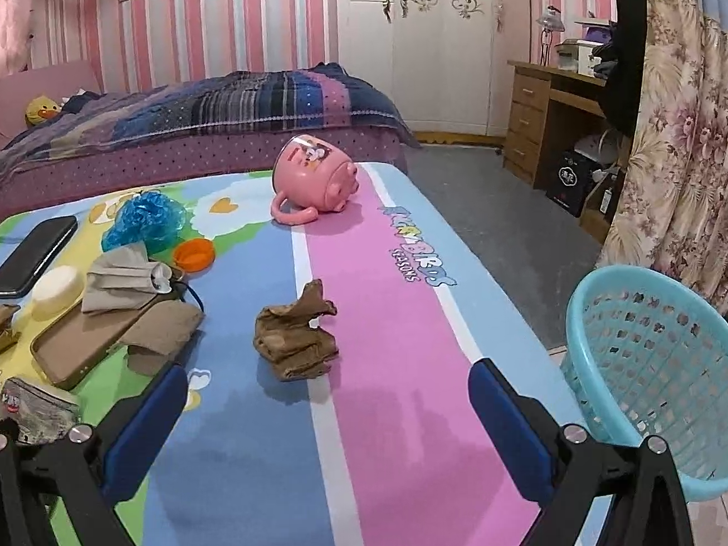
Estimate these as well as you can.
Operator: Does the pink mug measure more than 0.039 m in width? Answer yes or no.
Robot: yes
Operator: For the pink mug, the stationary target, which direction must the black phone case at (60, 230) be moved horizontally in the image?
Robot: right
